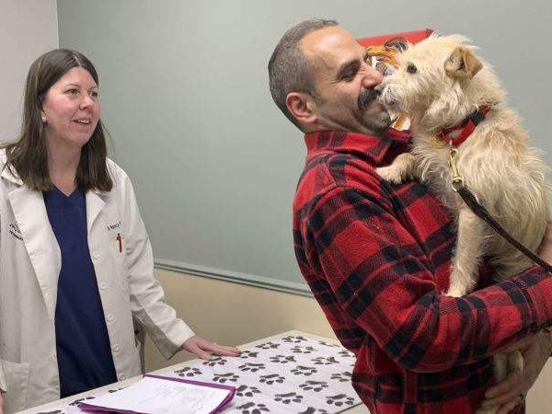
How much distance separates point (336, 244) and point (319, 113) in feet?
1.17

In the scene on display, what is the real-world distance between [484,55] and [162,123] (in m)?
1.58

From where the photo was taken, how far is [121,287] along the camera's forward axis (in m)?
2.14

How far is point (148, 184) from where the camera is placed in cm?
303

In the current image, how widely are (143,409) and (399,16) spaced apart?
4.64 ft

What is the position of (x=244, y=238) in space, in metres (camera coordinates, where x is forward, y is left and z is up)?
(2.59, 0.13, -0.13)

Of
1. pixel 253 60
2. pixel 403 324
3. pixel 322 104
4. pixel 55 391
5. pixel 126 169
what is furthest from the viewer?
pixel 126 169

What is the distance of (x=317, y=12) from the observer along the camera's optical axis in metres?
2.24

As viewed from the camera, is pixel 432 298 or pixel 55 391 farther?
pixel 55 391

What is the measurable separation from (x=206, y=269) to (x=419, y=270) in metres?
1.80

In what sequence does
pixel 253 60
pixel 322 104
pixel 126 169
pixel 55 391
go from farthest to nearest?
pixel 126 169 → pixel 253 60 → pixel 55 391 → pixel 322 104

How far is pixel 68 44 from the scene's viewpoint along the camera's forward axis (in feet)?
11.3

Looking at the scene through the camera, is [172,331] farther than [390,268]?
Yes

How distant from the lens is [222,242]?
2.70 m

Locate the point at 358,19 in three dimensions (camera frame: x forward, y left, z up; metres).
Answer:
(2.14, -0.28, 0.64)

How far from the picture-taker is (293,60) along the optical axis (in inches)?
52.4

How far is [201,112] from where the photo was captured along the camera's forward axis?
2728 millimetres

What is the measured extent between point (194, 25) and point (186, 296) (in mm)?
1203

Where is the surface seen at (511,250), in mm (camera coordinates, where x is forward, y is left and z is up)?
(1251, -468, -87)

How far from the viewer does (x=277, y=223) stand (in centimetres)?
245

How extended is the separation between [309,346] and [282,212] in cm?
53

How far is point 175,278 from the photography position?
9.55 ft
